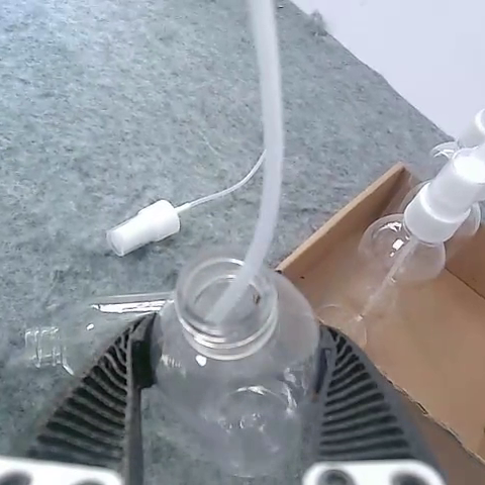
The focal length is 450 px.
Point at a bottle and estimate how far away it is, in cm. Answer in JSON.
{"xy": [234, 376], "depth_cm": 11.1}
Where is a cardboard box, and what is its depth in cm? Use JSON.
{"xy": [471, 349], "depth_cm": 31.1}
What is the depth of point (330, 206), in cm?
36.0
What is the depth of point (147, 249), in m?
0.288
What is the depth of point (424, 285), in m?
0.335
